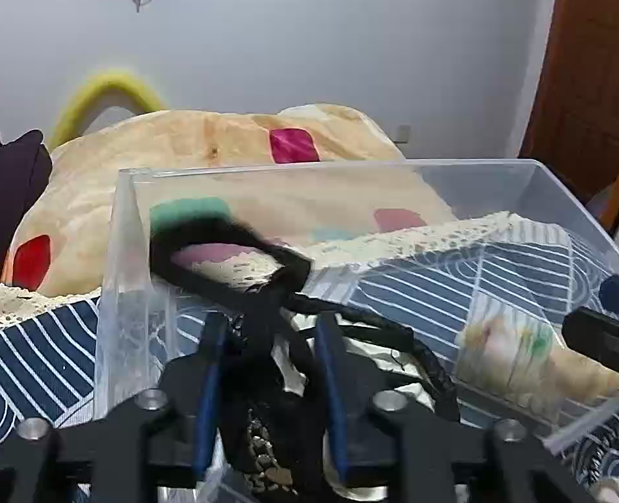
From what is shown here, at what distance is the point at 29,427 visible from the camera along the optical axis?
61 mm

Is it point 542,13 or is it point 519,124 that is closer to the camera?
point 542,13

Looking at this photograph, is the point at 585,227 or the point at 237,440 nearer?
the point at 237,440

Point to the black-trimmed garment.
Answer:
(267, 428)

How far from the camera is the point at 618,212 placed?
1.040m

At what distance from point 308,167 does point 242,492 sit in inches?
5.94

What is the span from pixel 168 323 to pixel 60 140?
138.0cm

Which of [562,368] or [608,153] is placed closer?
[562,368]

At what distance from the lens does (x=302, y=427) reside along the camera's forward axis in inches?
4.03

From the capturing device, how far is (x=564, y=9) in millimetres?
1508

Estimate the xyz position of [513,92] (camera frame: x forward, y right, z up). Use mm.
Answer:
(1915, 1172, 865)

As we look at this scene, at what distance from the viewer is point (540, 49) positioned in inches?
68.51

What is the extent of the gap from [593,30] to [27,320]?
7.516ft

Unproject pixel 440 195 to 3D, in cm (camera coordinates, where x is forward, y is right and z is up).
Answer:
(23.2, 8.0, 3.3)

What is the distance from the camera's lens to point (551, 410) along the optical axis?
0.499ft

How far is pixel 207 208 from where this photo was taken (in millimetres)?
189

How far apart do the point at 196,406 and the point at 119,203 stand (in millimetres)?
105

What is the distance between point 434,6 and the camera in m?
1.451
